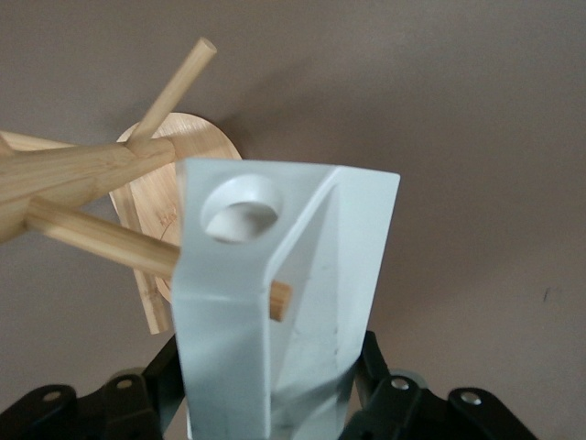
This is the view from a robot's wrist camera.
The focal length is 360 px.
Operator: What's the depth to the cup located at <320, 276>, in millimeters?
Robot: approx. 141 mm
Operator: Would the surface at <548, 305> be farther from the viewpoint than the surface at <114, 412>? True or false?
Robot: true
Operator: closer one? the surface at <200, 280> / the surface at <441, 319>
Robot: the surface at <200, 280>
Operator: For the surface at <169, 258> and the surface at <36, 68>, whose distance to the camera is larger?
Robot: the surface at <36, 68>
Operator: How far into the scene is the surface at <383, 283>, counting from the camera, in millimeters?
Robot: approx. 417 mm
